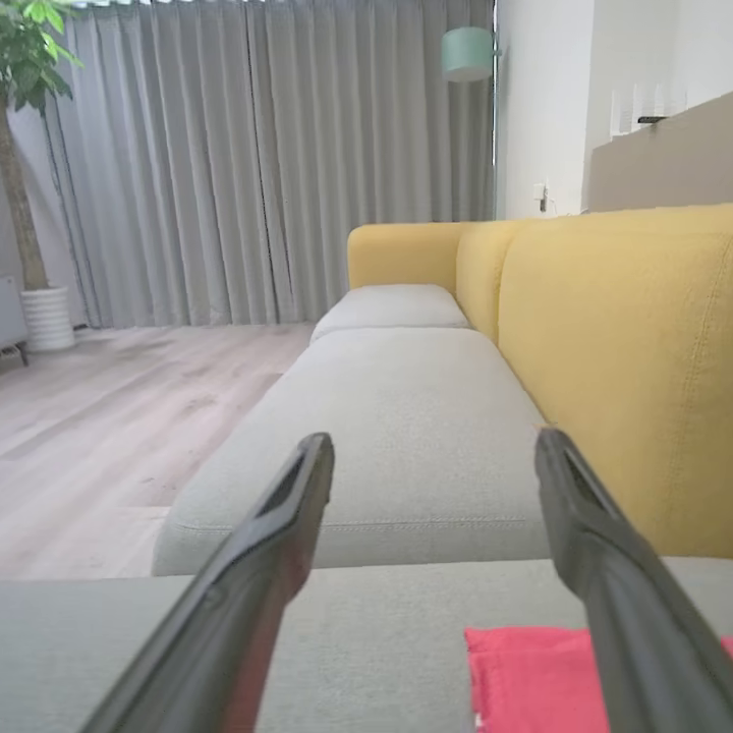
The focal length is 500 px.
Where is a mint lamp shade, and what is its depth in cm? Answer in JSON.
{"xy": [465, 42], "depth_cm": 264.9}
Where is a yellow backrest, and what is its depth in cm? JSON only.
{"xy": [484, 306], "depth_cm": 170.8}
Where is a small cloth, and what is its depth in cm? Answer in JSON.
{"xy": [529, 663], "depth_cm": 26.4}
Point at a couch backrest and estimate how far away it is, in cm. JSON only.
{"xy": [728, 334], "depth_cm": 48.5}
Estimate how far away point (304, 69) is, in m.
3.140
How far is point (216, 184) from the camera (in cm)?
333.3
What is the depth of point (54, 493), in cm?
132.8
